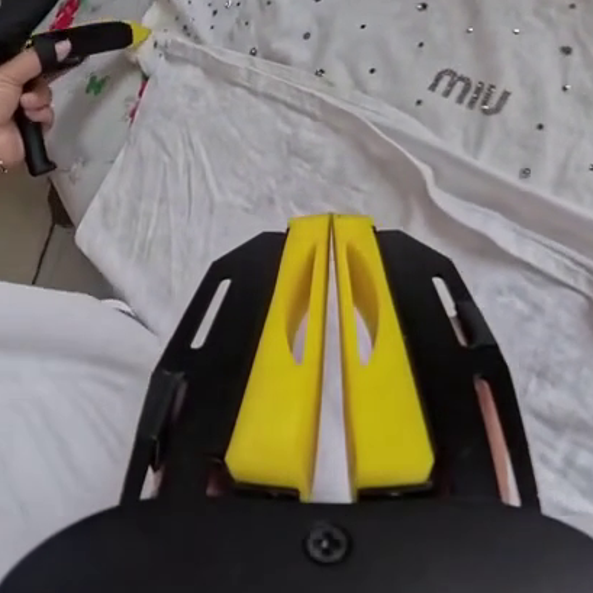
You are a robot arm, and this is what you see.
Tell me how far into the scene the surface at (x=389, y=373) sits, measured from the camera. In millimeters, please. 76 millimeters.
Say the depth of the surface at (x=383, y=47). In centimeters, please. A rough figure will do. 22 centimeters.
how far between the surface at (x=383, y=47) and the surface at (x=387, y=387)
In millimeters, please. 233 millimeters.
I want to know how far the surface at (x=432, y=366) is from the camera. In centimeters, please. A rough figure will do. 8 centimeters.
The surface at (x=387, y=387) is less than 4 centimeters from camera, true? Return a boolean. False
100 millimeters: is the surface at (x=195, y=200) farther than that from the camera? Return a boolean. True
